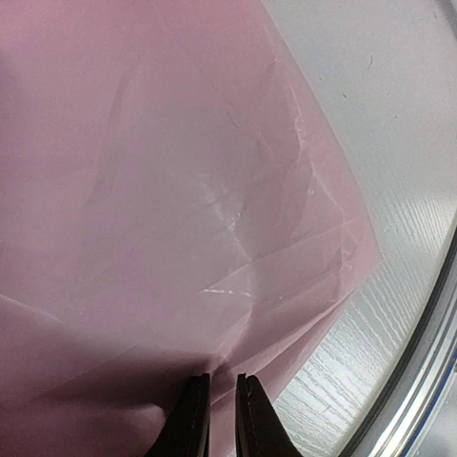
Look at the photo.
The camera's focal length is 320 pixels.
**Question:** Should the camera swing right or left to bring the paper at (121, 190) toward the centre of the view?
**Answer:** left

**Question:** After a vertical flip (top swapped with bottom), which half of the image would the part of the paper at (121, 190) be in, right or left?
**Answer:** left

